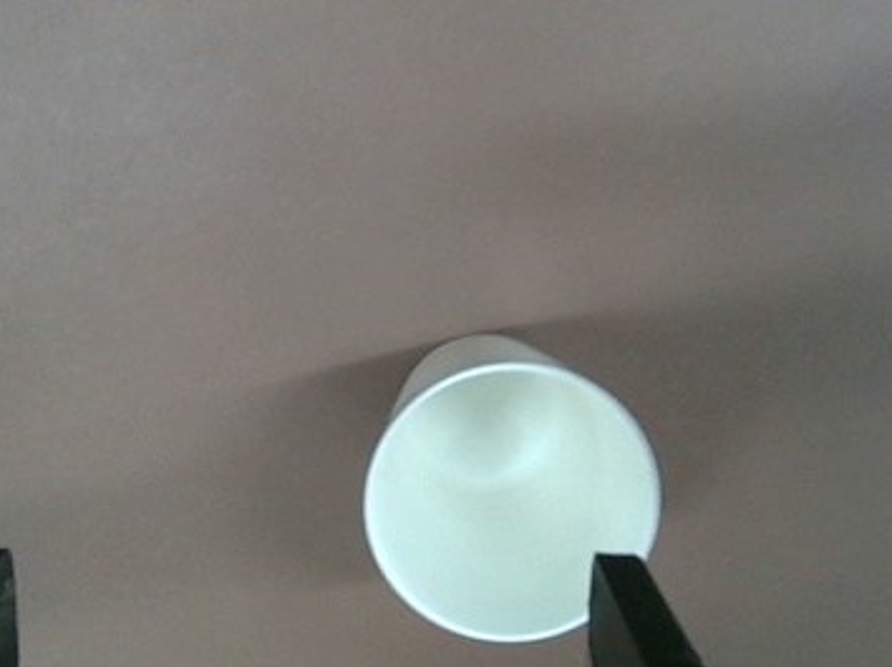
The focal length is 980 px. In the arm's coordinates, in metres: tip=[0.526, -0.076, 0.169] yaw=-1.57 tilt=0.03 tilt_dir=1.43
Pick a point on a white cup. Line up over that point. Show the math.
White cup: at (510, 476)
Going straight down, the gripper lands at: (351, 374)
Gap right in the picture ≈ 0.055 m
Gap up in the picture ≈ -0.036 m
Picture right, in the arm's axes = (cos(yaw), sin(yaw)) = (cos(-1.57), sin(-1.57)) = (0.001, -1.000)
Picture up, in the arm's axes = (-sin(yaw), cos(yaw)) = (1.000, 0.001)
Move = gap right × picture right + gap up × picture up = 0.055 × (0.001, -1.000) + (-0.036) × (1.000, 0.001) = (-0.036, -0.055) m
New position = tip + move = (0.526, -0.076) + (-0.036, -0.055) = (0.490, -0.131) m
Distance to move = √((-0.036)² + (-0.055)²) = 0.066 m
Lined up to begin with (within 0.02 m)? 0.066 ≥ 0.02, so no
